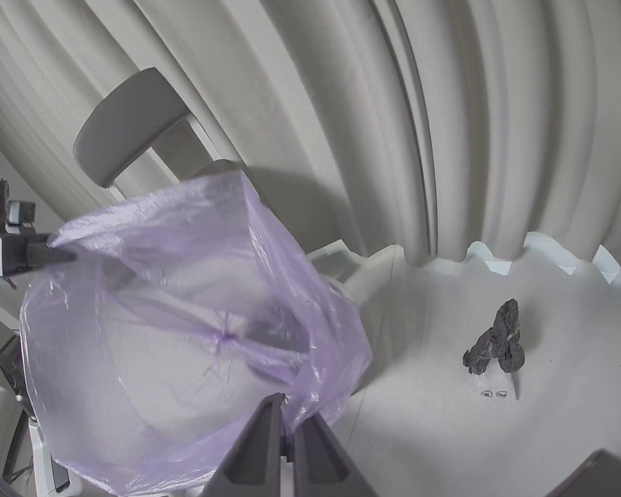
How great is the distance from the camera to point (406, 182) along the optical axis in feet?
1.52

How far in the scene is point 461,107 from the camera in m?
0.33

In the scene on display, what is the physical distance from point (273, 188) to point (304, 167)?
110mm

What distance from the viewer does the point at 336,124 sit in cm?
45.6

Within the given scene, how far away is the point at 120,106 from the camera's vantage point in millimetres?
470

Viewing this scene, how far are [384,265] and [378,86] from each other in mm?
503

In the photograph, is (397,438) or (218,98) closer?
(397,438)

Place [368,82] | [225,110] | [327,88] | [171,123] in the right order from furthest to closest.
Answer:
[171,123] > [225,110] > [327,88] > [368,82]

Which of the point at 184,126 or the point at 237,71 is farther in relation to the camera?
the point at 184,126

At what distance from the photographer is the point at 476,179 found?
0.44 metres

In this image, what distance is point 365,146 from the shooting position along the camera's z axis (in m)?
0.49

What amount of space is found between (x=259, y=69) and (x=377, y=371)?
0.74 metres

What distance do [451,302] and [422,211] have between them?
0.806 feet

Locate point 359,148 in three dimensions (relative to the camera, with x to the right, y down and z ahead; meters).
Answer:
(0.112, -0.224, 0.497)

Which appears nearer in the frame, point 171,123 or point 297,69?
point 297,69

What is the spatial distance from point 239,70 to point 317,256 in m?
0.63

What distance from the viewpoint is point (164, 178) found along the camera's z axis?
828mm

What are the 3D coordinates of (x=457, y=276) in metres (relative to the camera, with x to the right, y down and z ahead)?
(0.414, 0.068, 0.580)

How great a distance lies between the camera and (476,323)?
47.1 cm

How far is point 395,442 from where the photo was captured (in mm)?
356

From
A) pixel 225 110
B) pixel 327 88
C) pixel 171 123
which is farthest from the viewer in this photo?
pixel 171 123

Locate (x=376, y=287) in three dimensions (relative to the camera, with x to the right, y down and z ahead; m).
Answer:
(0.196, 0.111, 0.659)

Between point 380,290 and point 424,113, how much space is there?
45.9 cm
